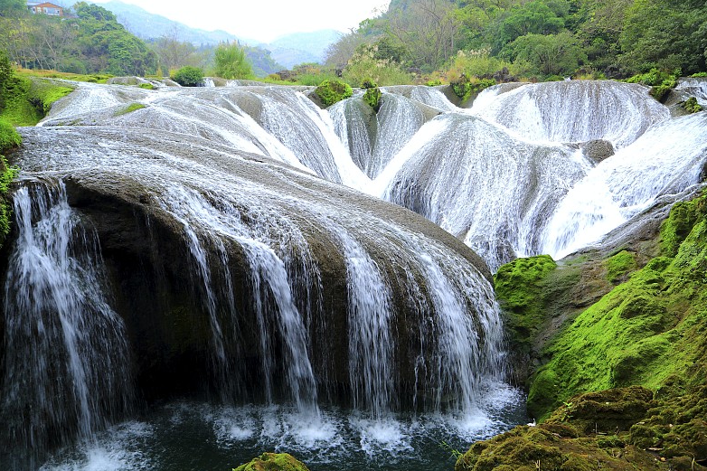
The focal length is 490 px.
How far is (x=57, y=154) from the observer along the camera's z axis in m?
7.41

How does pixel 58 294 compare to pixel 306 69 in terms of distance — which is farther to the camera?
pixel 306 69

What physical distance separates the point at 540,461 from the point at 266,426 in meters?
3.85

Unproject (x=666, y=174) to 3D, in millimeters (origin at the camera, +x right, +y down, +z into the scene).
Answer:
(5974, -1155, 9402)

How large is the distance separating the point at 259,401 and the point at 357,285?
2.01 m

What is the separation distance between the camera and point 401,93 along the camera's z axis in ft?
66.6

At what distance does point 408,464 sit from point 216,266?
315cm

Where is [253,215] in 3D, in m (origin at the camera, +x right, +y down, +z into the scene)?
(-1.35, -0.27, 6.69)

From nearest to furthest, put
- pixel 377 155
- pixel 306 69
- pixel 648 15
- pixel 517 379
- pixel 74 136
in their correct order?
pixel 517 379
pixel 74 136
pixel 377 155
pixel 648 15
pixel 306 69

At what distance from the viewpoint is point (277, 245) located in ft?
20.8

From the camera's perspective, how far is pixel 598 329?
237 inches

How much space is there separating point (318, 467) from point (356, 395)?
1186mm

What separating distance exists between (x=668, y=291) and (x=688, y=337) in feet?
3.30

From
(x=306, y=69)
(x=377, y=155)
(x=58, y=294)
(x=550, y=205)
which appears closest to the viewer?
(x=58, y=294)

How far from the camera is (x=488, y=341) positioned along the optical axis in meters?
6.96

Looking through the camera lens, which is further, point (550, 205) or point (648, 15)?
point (648, 15)

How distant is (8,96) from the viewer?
1477 centimetres

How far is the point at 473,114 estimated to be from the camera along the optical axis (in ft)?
57.0

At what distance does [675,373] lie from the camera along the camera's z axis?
4.10 m

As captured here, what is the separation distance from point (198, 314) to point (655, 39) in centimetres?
2164

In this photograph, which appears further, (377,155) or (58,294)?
(377,155)

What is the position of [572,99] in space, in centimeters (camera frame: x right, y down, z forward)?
(723, -447, 1629)

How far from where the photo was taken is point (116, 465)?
5.28 m
